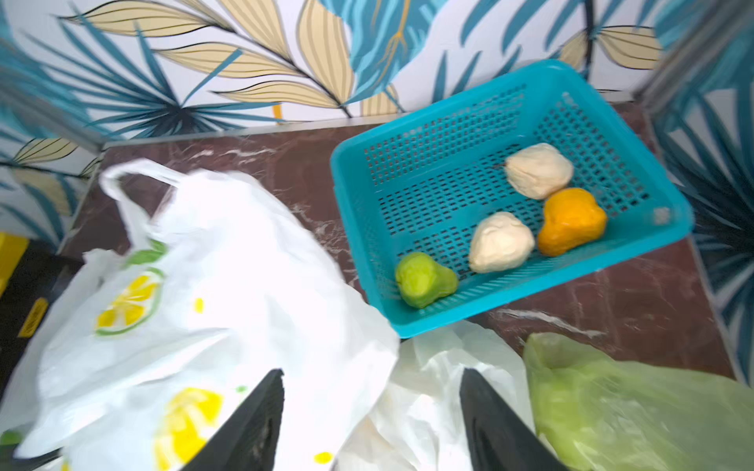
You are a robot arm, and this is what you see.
> how far till the fingertips are even with the teal basket at pixel x=612, y=260
A) 0.173 meters
B) 0.085 meters
C) 0.351 meters
D) 0.042 meters
A
> What left-right shift would put the TCP in line with the teal basket at pixel x=612, y=260?
A) right by 0.249 meters
B) left by 0.249 meters
A
